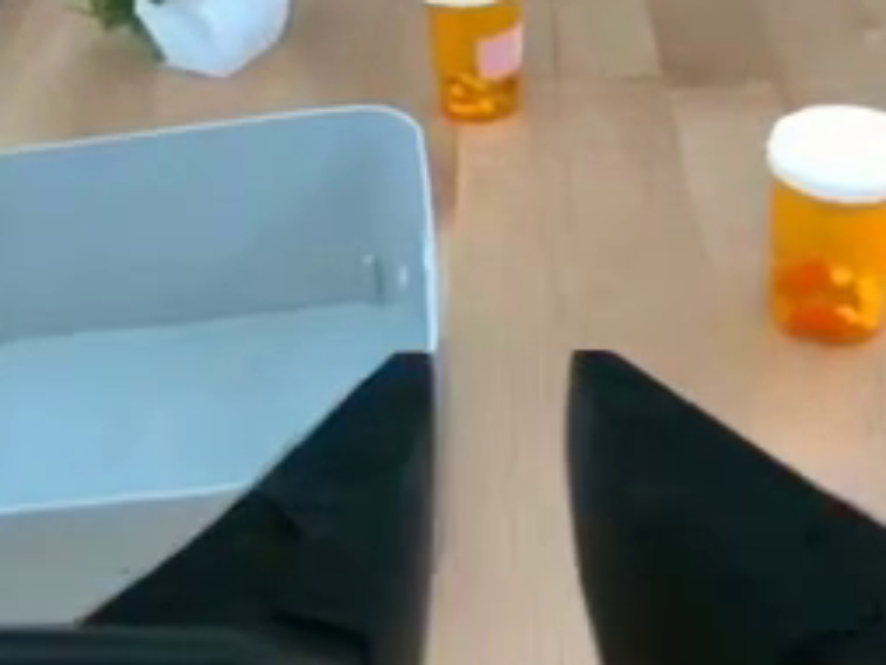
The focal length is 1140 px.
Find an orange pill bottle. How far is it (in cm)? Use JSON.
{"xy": [849, 155], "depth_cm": 34.4}
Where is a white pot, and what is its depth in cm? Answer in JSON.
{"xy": [218, 22], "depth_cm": 53.7}
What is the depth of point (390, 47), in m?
0.570
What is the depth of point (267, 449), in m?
0.359
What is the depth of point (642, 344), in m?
0.376
